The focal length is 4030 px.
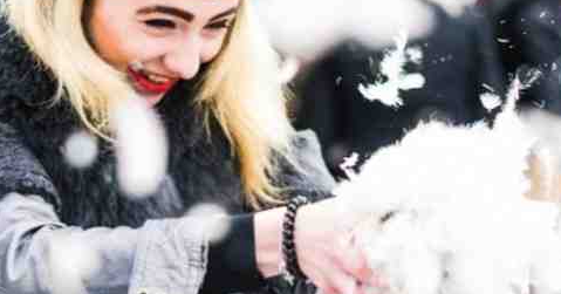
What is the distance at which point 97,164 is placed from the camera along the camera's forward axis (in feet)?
16.7

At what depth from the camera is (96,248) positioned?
4.66m

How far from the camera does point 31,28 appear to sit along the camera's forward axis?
16.7ft

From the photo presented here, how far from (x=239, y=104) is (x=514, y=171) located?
76 centimetres

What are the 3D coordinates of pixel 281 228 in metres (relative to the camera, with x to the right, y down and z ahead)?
(0.00, 0.09, 4.56)

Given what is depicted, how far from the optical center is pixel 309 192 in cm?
540

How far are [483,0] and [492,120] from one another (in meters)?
0.40

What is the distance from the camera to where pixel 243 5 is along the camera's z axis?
5328mm

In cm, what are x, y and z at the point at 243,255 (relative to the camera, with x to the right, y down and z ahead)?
(-4, 12, 458)

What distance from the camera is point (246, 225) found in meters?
4.60

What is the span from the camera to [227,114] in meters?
5.31

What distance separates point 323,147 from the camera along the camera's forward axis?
10125 mm

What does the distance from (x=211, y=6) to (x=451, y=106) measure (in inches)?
180

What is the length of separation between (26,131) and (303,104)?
518cm

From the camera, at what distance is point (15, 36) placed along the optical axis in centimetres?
510

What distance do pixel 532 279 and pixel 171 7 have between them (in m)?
0.64

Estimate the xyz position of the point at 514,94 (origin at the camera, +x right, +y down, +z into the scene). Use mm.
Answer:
(522, -117, 9021)

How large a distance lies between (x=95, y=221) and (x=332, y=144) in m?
5.14
